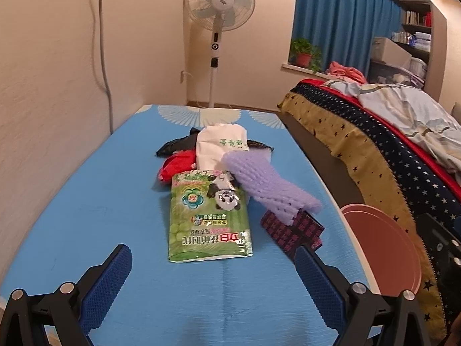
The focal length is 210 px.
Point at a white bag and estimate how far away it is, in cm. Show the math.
Location: (221, 145)
Endpoints: (196, 146), (248, 146)
Size in pixels = 248 − 196 = 52 px
Actual size ≈ 8.2 cm
Depth = focal length × actual size / size in pixels = 210 × 8.2 / 52 = 33.1 cm
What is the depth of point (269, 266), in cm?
21.8
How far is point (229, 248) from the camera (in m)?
0.228
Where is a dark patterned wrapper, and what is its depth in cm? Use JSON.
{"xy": [292, 233], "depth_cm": 23.1}
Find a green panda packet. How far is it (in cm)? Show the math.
Location: (209, 223)
Endpoints: (169, 218), (247, 211)
Size in pixels = √((247 − 169)² + (218 − 211)²) = 78 px
Actual size ≈ 9.8 cm
Depth = focal length × actual size / size in pixels = 210 × 9.8 / 78 = 26.4 cm
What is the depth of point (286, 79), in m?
1.427
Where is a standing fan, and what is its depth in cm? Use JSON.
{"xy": [217, 20], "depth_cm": 97.0}
